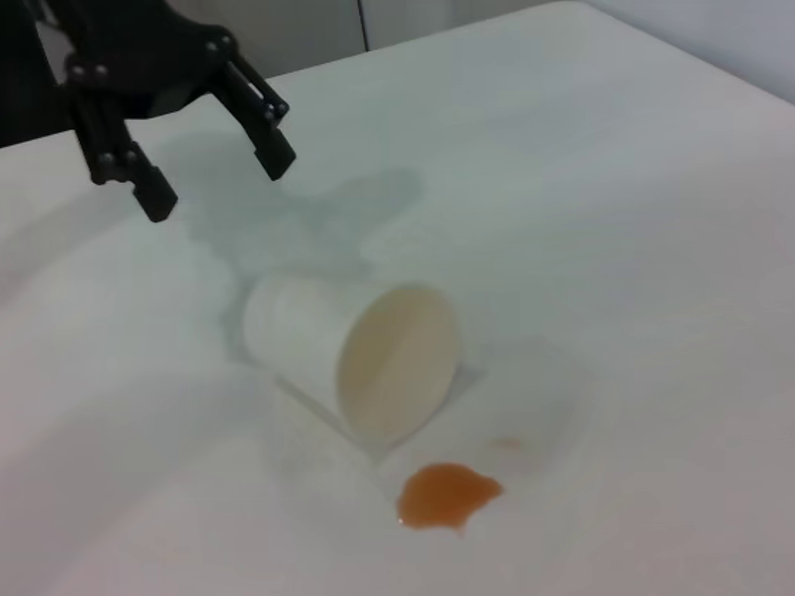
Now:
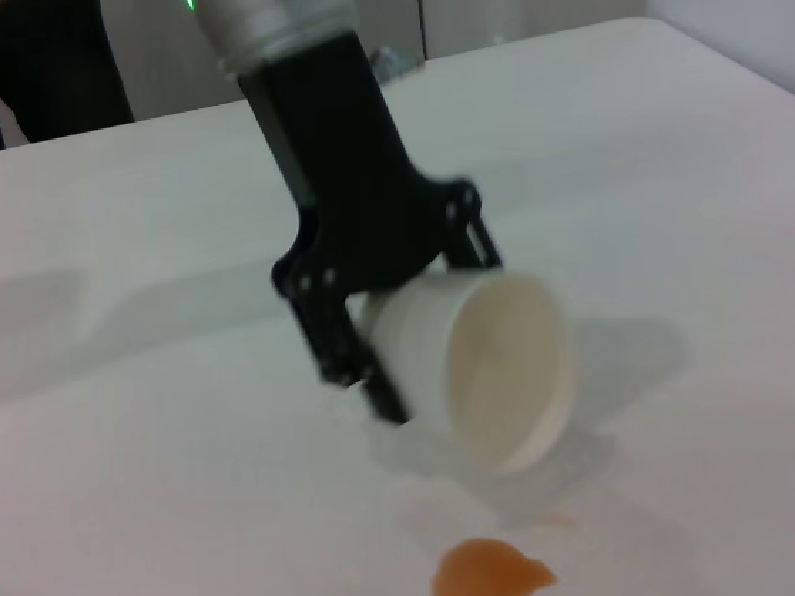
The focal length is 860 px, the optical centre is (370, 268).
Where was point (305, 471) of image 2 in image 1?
[277, 420]
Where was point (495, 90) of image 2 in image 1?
[432, 75]
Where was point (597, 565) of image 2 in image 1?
[541, 476]
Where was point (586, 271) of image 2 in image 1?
[523, 231]
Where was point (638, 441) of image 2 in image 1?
[574, 371]
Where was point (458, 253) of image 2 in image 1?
moved
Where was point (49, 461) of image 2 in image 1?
[37, 431]
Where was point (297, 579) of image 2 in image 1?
[276, 511]
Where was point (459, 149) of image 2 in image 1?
[402, 129]
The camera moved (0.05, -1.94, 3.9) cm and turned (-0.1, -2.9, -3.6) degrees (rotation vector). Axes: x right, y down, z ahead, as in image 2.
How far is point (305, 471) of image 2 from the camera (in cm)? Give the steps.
Same point in image 1: (277, 420)
Lens distortion: small
With the camera's turn undone = (277, 420) rotated by (0.1, 2.9, 3.6) degrees = (312, 413)
Shift in y = 413 − 471 = -58 px
Pixels from centre = 413 − 268 = 145 px
Depth = (focal length × move down − pixels from centre × move ahead) / shift = (860 × (-1.94) − 145 × 3.9) / (-58) = (-1668.4 − 565.5) / (-58) = -2233.9 / (-58) = 38.5 cm
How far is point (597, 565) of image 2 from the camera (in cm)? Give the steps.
Same point in image 1: (541, 476)
Lens distortion: small
With the camera's turn undone = (541, 476) rotated by (0.1, 2.9, 3.6) degrees = (573, 489)
Shift in y = 489 − 565 = -76 px
Pixels from centre = 489 − 268 = 221 px
Depth = (focal length × move down − pixels from centre × move ahead) / shift = (860 × (-1.94) − 221 × 3.9) / (-76) = (-1668.4 − 861.9) / (-76) = -2530.3 / (-76) = 33.3 cm
